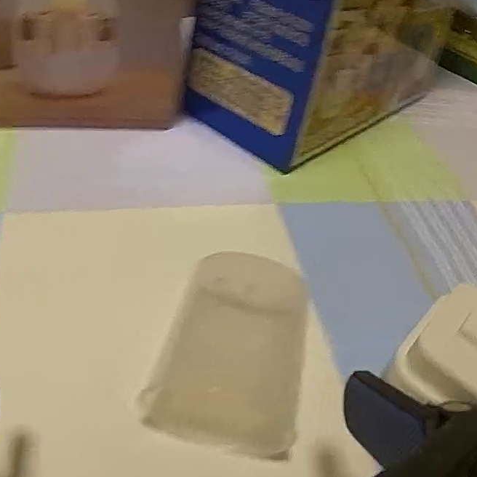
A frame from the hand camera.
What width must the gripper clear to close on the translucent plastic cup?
~5.7 cm
